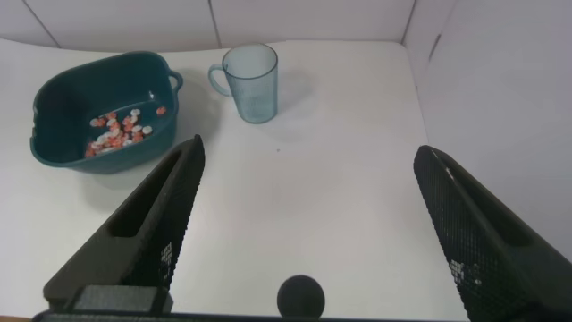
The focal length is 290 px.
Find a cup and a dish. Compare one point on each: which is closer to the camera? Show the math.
Cup: pixel (252, 84), depth ≈ 42.4 cm
Dish: pixel (102, 109), depth ≈ 53.4 cm
Compare the depths: 42.4 < 53.4
Answer: cup
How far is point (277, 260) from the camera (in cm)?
38.3
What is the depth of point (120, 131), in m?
0.50
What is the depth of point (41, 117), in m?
0.44
